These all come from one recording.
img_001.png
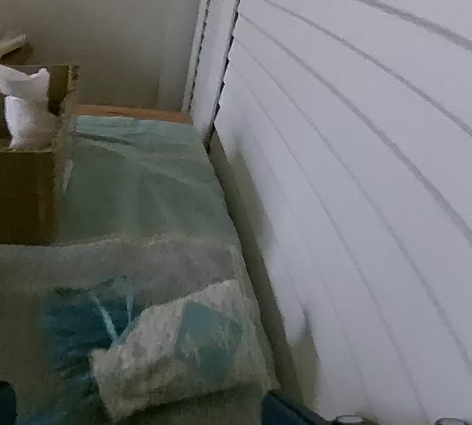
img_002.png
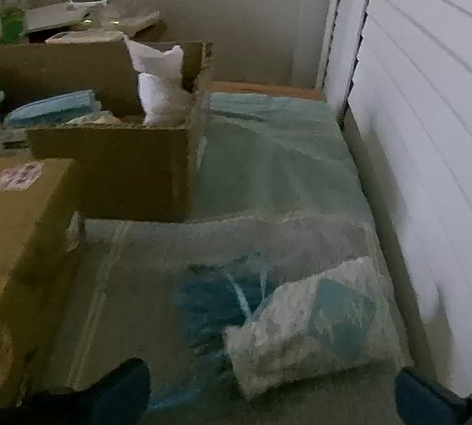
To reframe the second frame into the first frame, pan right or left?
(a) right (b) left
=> (a)
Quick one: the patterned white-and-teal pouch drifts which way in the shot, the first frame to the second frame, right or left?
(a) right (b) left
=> (a)
